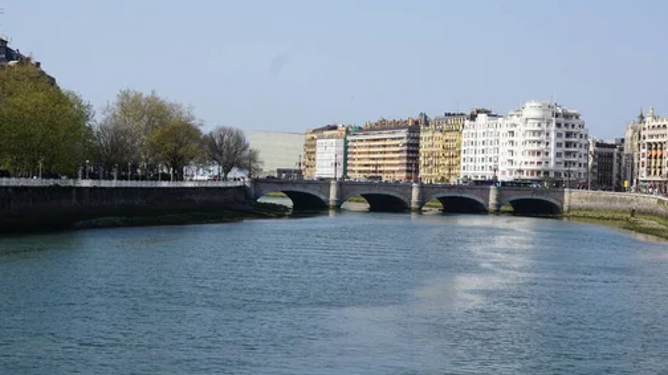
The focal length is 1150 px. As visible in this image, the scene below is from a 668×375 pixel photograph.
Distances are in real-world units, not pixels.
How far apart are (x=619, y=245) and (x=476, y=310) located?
39.8m

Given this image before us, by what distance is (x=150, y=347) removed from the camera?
31.9 metres

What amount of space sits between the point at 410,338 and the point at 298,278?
14940 mm

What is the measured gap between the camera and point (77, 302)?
129 feet

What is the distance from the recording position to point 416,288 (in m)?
47.5

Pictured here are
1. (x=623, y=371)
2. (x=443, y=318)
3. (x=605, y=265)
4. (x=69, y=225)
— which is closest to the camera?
(x=623, y=371)

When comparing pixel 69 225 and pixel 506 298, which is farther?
pixel 69 225

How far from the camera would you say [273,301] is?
41.6 meters

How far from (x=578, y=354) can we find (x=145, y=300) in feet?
51.9

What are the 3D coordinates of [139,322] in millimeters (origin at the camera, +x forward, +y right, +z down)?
(35902, -6076, 4230)

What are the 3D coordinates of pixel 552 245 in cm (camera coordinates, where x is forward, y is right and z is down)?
(7564, 1434, 384)

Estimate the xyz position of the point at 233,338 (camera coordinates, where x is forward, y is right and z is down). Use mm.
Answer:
(33691, -2938, 4436)

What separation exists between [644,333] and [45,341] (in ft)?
61.6

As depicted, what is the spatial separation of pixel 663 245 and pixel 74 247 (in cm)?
4072

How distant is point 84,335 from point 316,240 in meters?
40.4

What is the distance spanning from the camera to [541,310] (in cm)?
4151

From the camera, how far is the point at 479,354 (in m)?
32.5

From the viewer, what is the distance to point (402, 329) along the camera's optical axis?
36.3 m

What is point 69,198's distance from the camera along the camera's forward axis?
79496 mm

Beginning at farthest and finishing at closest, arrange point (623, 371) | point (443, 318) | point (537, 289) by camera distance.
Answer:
point (537, 289) > point (443, 318) > point (623, 371)

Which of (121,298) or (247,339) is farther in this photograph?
(121,298)

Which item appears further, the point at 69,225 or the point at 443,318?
the point at 69,225

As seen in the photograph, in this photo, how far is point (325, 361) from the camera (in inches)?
1211
